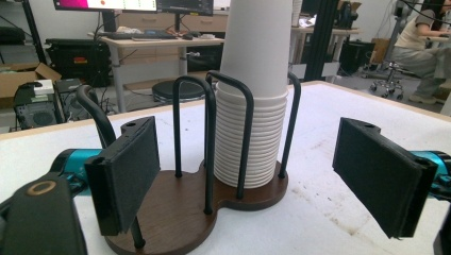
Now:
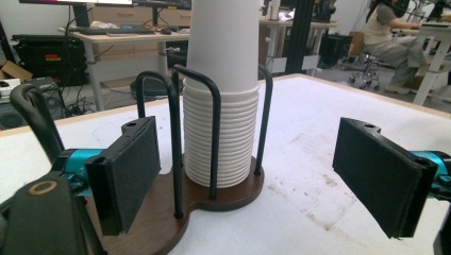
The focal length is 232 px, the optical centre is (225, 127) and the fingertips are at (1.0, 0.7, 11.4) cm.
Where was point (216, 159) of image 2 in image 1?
[245, 161]
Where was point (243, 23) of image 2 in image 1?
[276, 31]
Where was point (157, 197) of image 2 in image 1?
[187, 193]
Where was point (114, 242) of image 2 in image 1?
[150, 232]
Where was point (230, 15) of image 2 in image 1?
[265, 25]
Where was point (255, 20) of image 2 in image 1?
[288, 30]
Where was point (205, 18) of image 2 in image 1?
[242, 26]
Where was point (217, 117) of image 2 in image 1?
[249, 120]
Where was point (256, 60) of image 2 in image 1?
[287, 67]
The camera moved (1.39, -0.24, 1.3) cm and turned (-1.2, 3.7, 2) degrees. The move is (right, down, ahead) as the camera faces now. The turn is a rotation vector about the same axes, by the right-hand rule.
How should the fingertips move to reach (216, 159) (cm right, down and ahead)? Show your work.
In image 1: (245, 161)
Lens distortion: small
With the camera's turn undone = (245, 161) rotated by (1.2, -3.7, -2) degrees = (231, 155)
Disparity in x = 231 - 216 = 15 px
Pixels from centre = 231 - 225 = 6 px
Depth = (focal length · move right - pixels from centre · move ahead) / disparity = (232 · 1.39 - 6 · 1.3) / 15 = (322.48 - 7.8) / 15 = 314.68 / 15 = 21.0 cm
Right of the camera = (x - centre x) · depth / focal length = (216 - 225) · 21.0 / 232 = -0.8 cm
Down from the camera = (y - centre y) · depth / focal length = (159 - 127) · 21.0 / 232 = 2.9 cm
From the fingertips = (right, down, depth) - fingertips = (-0.8, 2.9, 21.0) - (1.0, 0.7, 11.4) = (-1.8, 2.2, 9.6) cm
Between the fingers? no
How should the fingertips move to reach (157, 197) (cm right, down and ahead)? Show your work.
In image 1: (187, 193)
Lens distortion: small
With the camera's turn undone = (187, 193) rotated by (1.2, -3.7, -2) degrees = (174, 190)
Disparity in x = 174 - 157 = 17 px
Pixels from centre = 174 - 225 = -51 px
Depth = (focal length · move right - pixels from centre · move ahead) / disparity = (232 · 1.39 - (-51) · 1.3) / 17 = (322.48 - (-66.3)) / 17 = 388.78 / 17 = 22.9 cm
Right of the camera = (x - centre x) · depth / focal length = (157 - 225) · 22.9 / 232 = -6.7 cm
Down from the camera = (y - centre y) · depth / focal length = (197 - 127) · 22.9 / 232 = 6.9 cm
From the fingertips = (right, down, depth) - fingertips = (-6.7, 6.9, 22.9) - (1.0, 0.7, 11.4) = (-7.7, 6.2, 11.5) cm
Between the fingers? no
